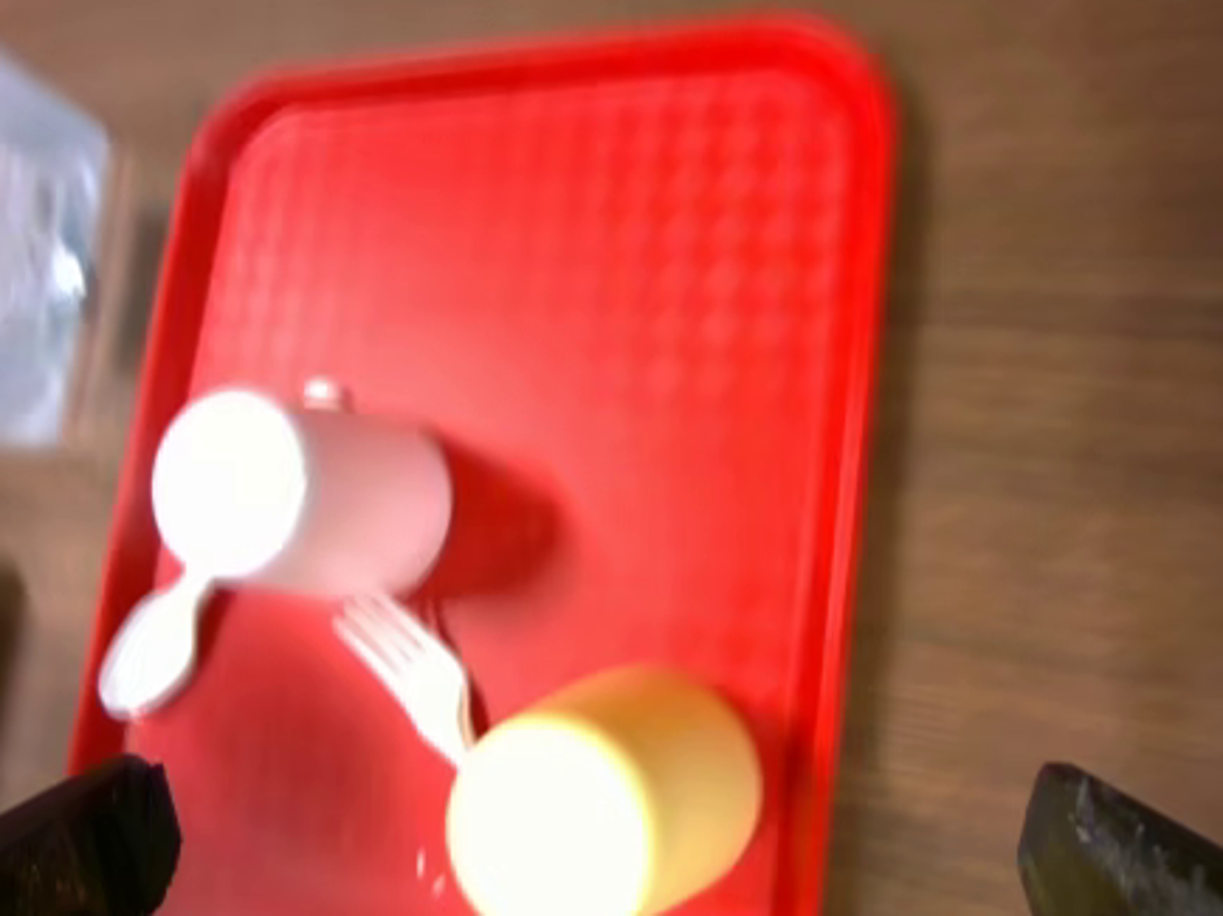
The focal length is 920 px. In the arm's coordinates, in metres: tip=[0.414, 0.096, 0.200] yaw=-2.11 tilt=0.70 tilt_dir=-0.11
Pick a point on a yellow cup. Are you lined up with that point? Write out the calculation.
Yellow cup: pixel (607, 784)
Spot straight below the gripper: (807, 702)
Error right in the picture ≈ -0.039 m
Error up in the picture ≈ -0.016 m
Picture right, in the arm's axes = (cos(yaw), sin(yaw)) = (cos(-2.11), sin(-2.11)) = (-0.513, -0.858)
Picture up, in the arm's axes = (-sin(yaw), cos(yaw)) = (0.858, -0.513)
Move = error right · picture right + error up · picture up = -0.039 · (-0.513, -0.858) + (-0.016) · (0.858, -0.513) = (0.006, 0.042) m
Goal = tip + move = (0.414, 0.096) + (0.006, 0.042) = (0.420, 0.138) m
Distance to move = √(0.006² + 0.042²) = 0.042 m
Lined up (within 0.02 m)? 0.042 ≥ 0.02, so no
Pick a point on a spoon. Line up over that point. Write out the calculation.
Spoon: pixel (150, 658)
Spot straight below the gripper: (807, 702)
Error right in the picture ≈ -0.263 m
Error up in the picture ≈ 0.009 m
Picture right, in the arm's axes = (cos(yaw), sin(yaw)) = (cos(-2.11), sin(-2.11)) = (-0.513, -0.858)
Picture up, in the arm's axes = (-sin(yaw), cos(yaw)) = (0.858, -0.513)
Move = error right · picture right + error up · picture up = -0.263 · (-0.513, -0.858) + 0.009 · (0.858, -0.513) = (0.143, 0.221) m
Goal = tip + move = (0.414, 0.096) + (0.143, 0.221) = (0.557, 0.317) m
Distance to move = √(0.143² + 0.221²) = 0.263 m
Already lined up (within 0.02 m)? 0.263 ≥ 0.02, so no
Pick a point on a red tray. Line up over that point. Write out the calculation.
Red tray: pixel (545, 235)
Spot straight below the gripper: (807, 702)
Error right in the picture ≈ -0.092 m
Error up in the picture ≈ 0.169 m
Picture right, in the arm's axes = (cos(yaw), sin(yaw)) = (cos(-2.11), sin(-2.11)) = (-0.513, -0.858)
Picture up, in the arm's axes = (-sin(yaw), cos(yaw)) = (0.858, -0.513)
Move = error right · picture right + error up · picture up = -0.092 · (-0.513, -0.858) + 0.169 · (0.858, -0.513) = (0.192, -0.008) m
Goal = tip + move = (0.414, 0.096) + (0.192, -0.008) = (0.606, 0.088) m
Distance to move = √(0.192² + (-0.008)²) = 0.192 m
Already lined up (within 0.02 m)? 0.192 ≥ 0.02, so no
